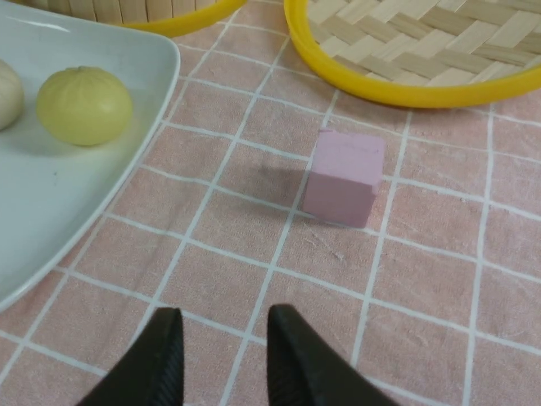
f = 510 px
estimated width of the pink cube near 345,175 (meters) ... 0.034
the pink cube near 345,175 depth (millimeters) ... 254
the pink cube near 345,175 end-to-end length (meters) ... 0.048
